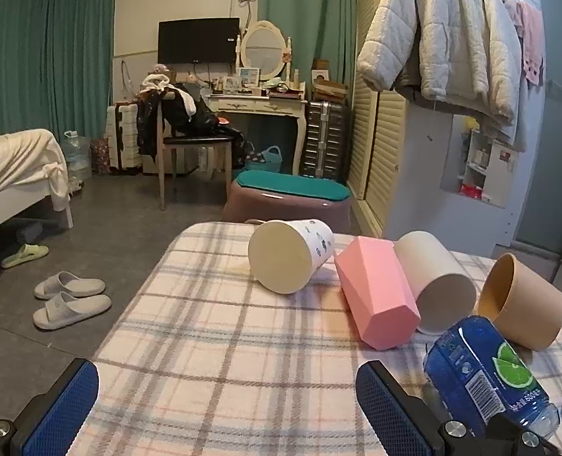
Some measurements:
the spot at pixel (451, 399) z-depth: 17.1 cm
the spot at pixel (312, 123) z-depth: 226.2 cm
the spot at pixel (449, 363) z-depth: 18.3 cm
